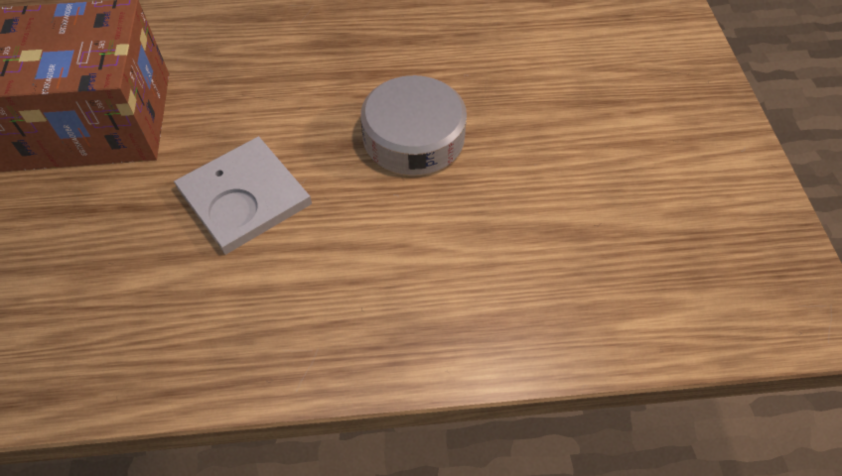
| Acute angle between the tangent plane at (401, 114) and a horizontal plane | 0 deg |
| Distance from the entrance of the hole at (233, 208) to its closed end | 0.005 meters |
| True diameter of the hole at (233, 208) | 0.037 meters |
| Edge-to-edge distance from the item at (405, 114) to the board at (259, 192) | 0.062 meters |
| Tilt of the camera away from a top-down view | 33 deg |
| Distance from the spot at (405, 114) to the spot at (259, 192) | 0.130 meters |
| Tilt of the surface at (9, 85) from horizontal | 0 deg |
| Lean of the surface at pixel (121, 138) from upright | 0 deg |
